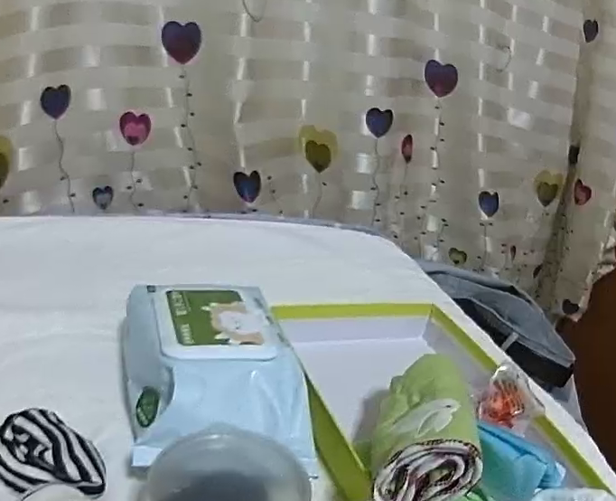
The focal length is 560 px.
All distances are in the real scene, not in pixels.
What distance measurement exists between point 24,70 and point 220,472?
620mm

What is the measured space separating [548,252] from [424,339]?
74.0 centimetres

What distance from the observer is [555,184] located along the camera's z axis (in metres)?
1.014

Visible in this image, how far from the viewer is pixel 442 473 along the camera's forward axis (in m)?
0.241

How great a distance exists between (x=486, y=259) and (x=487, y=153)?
20.4 centimetres

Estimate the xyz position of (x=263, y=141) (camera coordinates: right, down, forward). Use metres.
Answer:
(-0.062, -0.159, 0.799)

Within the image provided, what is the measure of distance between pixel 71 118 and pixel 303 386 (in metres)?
0.562

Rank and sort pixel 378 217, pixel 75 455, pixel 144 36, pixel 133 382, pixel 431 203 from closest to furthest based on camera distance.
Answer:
pixel 75 455 → pixel 133 382 → pixel 144 36 → pixel 378 217 → pixel 431 203

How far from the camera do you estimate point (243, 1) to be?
0.681 meters

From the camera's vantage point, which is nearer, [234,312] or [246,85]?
[234,312]

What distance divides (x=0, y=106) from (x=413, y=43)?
1.984ft

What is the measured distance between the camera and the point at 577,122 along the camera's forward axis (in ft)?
3.187

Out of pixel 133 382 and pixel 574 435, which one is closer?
pixel 133 382

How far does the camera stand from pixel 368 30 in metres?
0.779

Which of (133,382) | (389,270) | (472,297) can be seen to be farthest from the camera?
(472,297)

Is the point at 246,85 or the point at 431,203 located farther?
the point at 431,203

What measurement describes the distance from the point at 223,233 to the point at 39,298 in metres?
0.231

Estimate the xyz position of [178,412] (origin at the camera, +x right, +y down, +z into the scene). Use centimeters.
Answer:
(-6.2, 7.7, 25.4)

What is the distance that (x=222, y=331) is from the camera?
0.300m

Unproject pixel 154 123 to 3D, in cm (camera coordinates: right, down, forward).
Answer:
(-21.4, -18.8, 76.7)

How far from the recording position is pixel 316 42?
791 mm

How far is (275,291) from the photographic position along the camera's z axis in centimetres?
50.6

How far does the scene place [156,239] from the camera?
56.5cm
